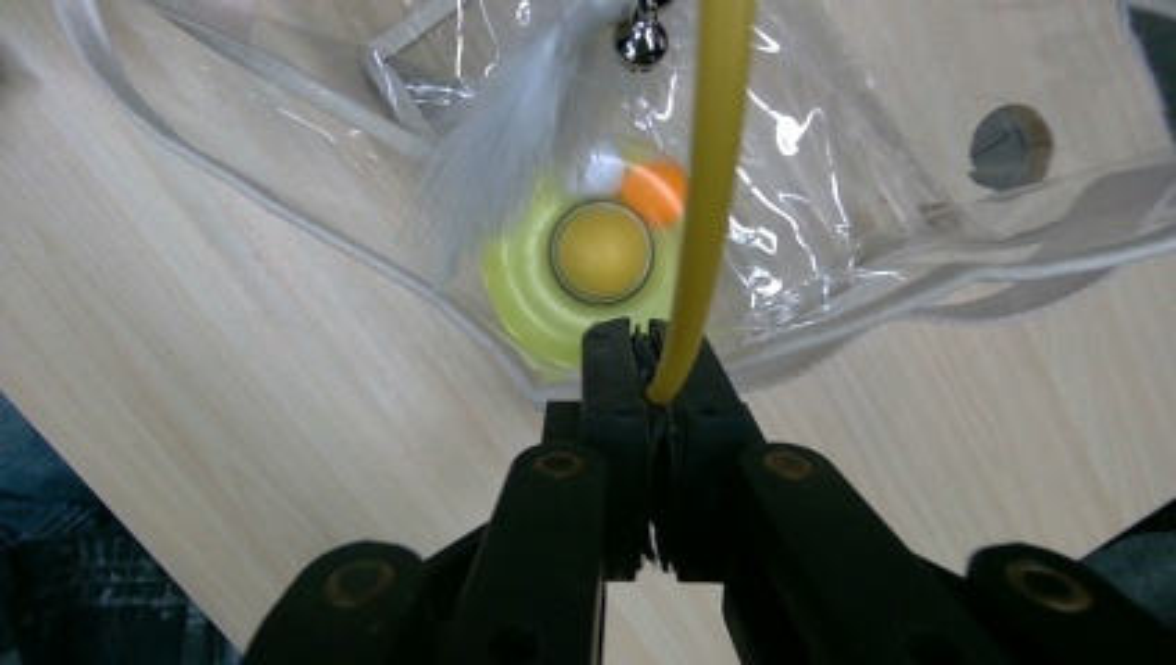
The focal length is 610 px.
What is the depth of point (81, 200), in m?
0.291
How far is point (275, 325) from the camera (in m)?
0.310
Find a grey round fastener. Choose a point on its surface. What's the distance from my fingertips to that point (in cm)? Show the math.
Where the fingertips would meet: pixel (634, 367), depth ≈ 11.2 cm
Grey round fastener: pixel (1008, 148), depth ≈ 33.2 cm
Ahead = object depth - fingertip depth = 33.2 - 11.2 = 22.0 cm
Right of the fingertips ≈ 22.5 cm
Down from the fingertips ≈ -10.9 cm
Straight-line distance = √(ahead² + right² + down²) = √(22.0² + 22.5² + (-10.9)²) = 33.3 cm
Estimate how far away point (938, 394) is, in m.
0.352
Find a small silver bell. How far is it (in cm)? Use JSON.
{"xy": [639, 40], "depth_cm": 28.4}
